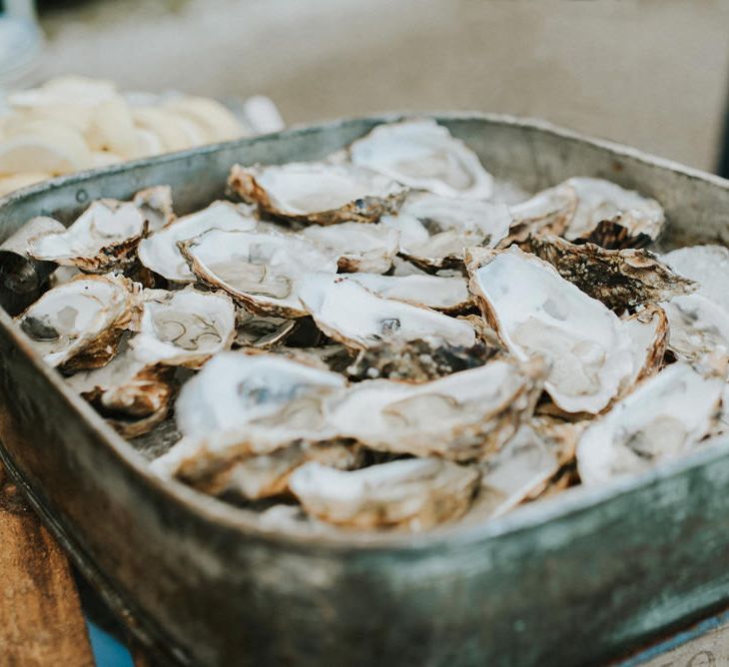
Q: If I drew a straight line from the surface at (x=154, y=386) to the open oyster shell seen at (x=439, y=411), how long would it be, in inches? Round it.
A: 6 inches
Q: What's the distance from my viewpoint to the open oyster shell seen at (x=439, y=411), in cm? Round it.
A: 56 centimetres
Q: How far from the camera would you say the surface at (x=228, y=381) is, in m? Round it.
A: 0.57 metres
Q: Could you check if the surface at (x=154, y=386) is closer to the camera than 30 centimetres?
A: no
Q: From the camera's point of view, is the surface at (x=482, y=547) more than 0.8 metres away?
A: no
